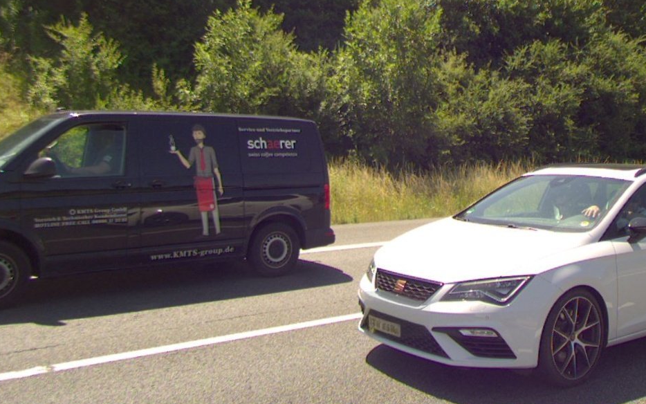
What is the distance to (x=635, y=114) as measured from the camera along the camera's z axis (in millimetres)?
26902

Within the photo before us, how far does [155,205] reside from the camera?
769 cm

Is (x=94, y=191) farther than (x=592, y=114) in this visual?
No

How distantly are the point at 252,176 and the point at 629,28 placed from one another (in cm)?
3156

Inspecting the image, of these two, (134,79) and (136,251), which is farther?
(134,79)

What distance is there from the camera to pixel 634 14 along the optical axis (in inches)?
1290

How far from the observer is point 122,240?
7.53 m

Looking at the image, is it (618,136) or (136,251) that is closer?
(136,251)

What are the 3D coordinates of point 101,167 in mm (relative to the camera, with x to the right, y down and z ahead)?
(-2290, -356, 7571)

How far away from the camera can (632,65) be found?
89.1 feet

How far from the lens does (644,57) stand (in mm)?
29795

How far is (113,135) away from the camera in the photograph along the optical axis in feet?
25.8

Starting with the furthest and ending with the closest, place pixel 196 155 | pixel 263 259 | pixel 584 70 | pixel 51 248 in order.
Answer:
pixel 584 70, pixel 263 259, pixel 196 155, pixel 51 248

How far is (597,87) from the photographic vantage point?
25.4 m

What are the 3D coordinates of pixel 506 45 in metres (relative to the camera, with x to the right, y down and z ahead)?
(7.68, -6.31, 27.71)

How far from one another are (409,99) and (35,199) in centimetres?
1388

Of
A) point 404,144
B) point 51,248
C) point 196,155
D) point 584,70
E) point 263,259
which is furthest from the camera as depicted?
point 584,70

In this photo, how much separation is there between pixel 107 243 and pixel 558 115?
2078 centimetres

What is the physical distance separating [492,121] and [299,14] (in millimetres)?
8026

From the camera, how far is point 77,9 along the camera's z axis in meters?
22.2

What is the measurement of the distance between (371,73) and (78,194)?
14.4 meters

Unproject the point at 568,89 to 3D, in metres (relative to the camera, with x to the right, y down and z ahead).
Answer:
(8.93, -3.91, 23.94)

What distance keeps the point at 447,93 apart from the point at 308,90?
17.6 ft
